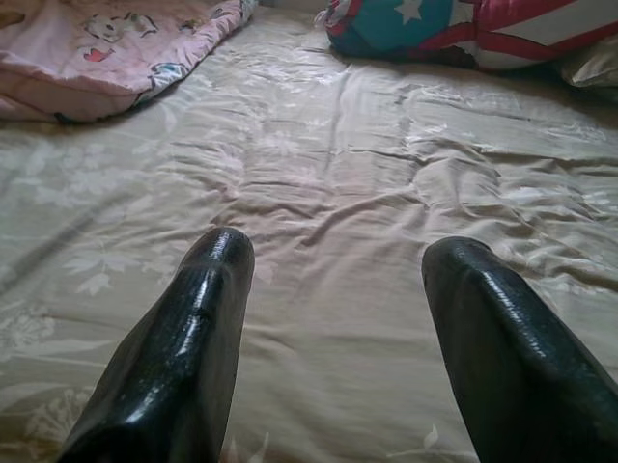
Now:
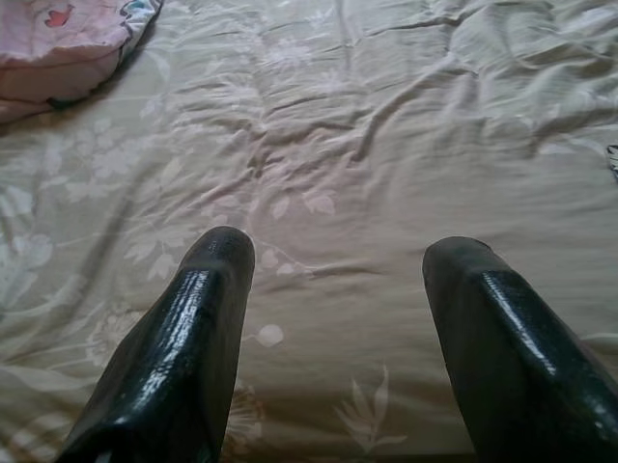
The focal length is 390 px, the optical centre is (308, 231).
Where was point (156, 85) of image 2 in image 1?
[158, 132]
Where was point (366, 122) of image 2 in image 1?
[325, 216]
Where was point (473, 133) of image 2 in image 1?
[410, 251]
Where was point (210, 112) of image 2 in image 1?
[196, 168]
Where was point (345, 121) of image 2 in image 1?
[307, 210]
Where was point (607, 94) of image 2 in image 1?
[524, 253]
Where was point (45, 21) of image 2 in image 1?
[84, 54]
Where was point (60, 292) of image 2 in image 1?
out of view
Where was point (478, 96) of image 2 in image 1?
[424, 224]
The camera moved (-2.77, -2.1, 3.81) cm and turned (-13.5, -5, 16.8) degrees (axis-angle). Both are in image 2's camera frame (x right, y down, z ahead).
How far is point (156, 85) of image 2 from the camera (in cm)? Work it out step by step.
Match in image 1: (158, 132)
Lens distortion: small
Corrected for the turn = (158, 132) rotated by (13.5, 5, -16.8) degrees = (149, 80)
Shift in x = 149 - 156 = -7 px, too small to triangulate
Estimated depth ~ 58.6 cm
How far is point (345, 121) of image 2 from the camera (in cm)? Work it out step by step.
Match in image 1: (307, 210)
Lens distortion: small
Corrected for the turn = (307, 210) rotated by (13.5, 5, -16.8) degrees = (321, 112)
Shift in x = 321 - 345 = -24 px
Pixels from centre = 321 - 308 = 13 px
Depth = (focal length * move right - pixels from centre * move ahead) / shift = (390 * (-2.77) - 13 * 3.81) / (-24) = (-1080.3 - 49.53) / (-24) = -1129.83 / (-24) = 47.1 cm
